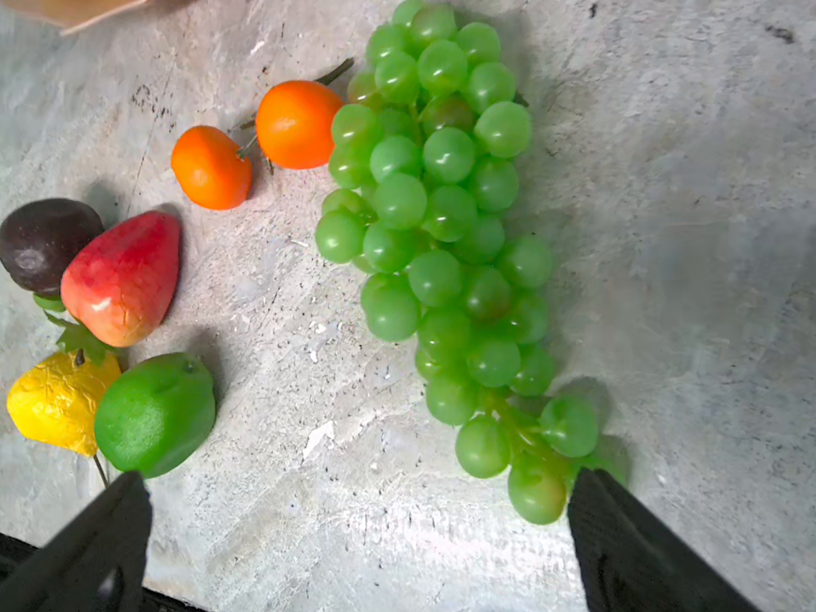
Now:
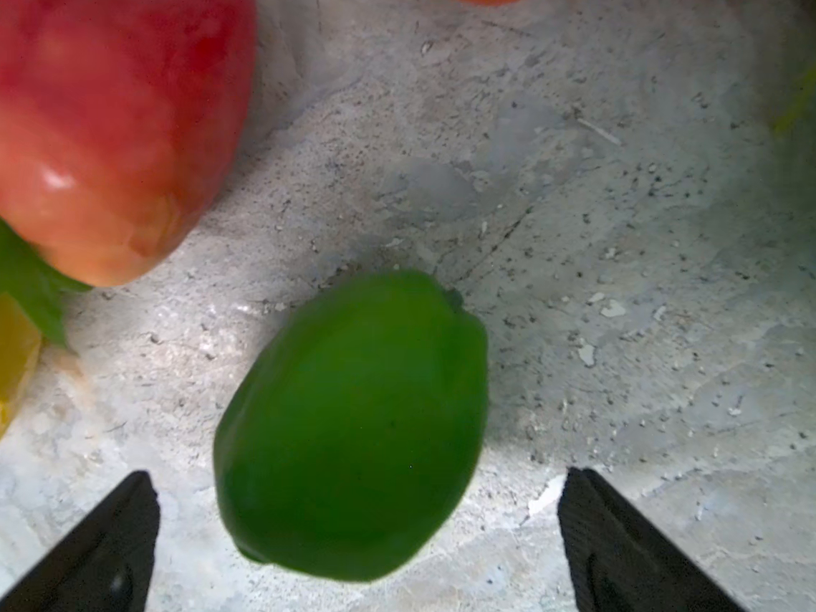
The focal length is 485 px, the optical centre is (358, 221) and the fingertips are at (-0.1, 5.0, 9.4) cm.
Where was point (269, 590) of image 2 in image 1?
[202, 519]
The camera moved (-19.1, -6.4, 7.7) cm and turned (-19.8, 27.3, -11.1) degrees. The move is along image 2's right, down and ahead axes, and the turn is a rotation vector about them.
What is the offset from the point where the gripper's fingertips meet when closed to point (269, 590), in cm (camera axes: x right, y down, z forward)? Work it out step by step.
In image 1: (202, 519)
Lens distortion: small
Without the rotation = (202, 519) rotated by (19.8, -27.3, 11.1) degrees = (-130, 316)
Disparity in x = -130 - 269 = -399 px
Pixels from centre = -130 - 358 = -488 px
Depth = (focal length × move right - pixels from centre × move ahead) / disparity = (485 × (-19.1) - (-488) × 7.7) / (-399) = (-9263.5 - (-3757.6)) / (-399) = -5505.9 / (-399) = 13.8 cm
Right of the camera ≈ -2.6 cm
Down from the camera ≈ 9.9 cm
From the fingertips = (right, down, depth) - fingertips = (-2.6, 9.9, 13.8) - (-0.1, 5.0, 9.4) = (-2.5, 4.9, 4.4) cm
Between the fingers? no
